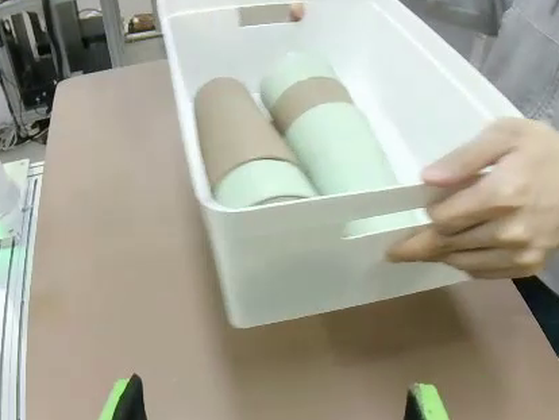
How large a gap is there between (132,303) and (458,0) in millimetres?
589

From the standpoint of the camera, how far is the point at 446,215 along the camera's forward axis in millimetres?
278

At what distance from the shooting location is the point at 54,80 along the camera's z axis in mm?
2425

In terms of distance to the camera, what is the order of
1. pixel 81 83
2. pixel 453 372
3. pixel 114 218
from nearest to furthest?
pixel 453 372 < pixel 114 218 < pixel 81 83

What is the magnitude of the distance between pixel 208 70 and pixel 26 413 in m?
0.45

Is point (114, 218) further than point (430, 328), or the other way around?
point (114, 218)

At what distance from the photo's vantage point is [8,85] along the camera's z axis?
7.205ft

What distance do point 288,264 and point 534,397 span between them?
1.161 ft

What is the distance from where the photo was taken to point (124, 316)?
53.2 centimetres

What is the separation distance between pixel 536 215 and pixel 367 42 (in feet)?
1.20

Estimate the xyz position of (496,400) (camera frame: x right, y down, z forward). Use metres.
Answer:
(0.239, 0.201, 0.461)

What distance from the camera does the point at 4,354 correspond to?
63.1 cm

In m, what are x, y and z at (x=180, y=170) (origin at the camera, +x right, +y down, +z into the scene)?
(-0.151, -0.061, 0.726)

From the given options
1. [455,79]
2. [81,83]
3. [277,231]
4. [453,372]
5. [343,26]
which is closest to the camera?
[277,231]

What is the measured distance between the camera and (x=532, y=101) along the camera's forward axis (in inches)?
20.77

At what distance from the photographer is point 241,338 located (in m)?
0.52

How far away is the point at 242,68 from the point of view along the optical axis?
58.6 cm

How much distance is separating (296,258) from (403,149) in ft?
0.76

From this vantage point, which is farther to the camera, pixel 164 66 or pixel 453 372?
pixel 164 66

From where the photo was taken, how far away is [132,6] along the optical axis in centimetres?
335.4

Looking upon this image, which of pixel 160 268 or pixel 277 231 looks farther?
pixel 160 268

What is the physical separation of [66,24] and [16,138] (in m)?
0.70

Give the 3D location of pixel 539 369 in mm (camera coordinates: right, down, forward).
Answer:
(307, 179, 487)
